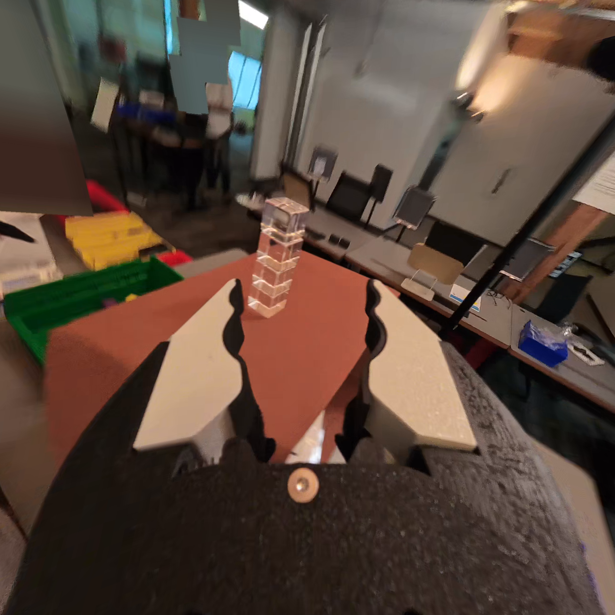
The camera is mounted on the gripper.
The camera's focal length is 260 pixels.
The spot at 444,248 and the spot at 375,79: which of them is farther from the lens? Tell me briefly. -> The spot at 375,79 is farther.
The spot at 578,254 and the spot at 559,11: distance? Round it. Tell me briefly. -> Close to 2.7 m.
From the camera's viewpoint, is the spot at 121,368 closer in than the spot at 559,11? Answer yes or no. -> yes
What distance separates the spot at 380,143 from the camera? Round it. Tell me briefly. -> Roughly 4.3 m from the viewpoint.
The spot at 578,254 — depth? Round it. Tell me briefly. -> Estimated at 2.3 m.
